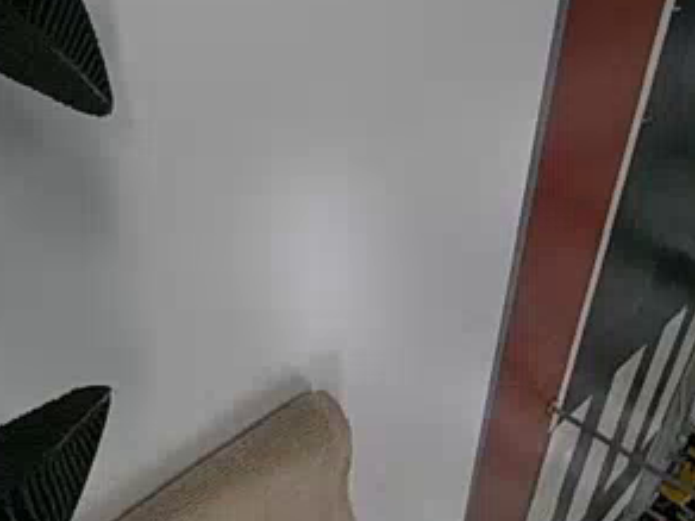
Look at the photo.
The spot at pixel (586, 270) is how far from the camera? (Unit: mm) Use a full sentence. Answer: In camera coordinates, the spot at pixel (586, 270) has a depth of 2826 mm.
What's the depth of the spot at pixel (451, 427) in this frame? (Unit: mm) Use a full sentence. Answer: The z-distance from the camera to the spot at pixel (451, 427) is 494 mm.
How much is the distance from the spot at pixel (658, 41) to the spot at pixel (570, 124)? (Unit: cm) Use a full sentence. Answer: Measured point to point, the spot at pixel (658, 41) and the spot at pixel (570, 124) are 72.5 cm apart.
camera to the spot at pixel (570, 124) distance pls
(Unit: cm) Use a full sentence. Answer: In this image, the depth of the spot at pixel (570, 124) is roughly 212.8 cm.
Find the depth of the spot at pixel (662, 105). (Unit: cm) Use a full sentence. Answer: The z-distance from the camera to the spot at pixel (662, 105) is 269.3 cm.
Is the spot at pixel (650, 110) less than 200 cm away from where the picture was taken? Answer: nope
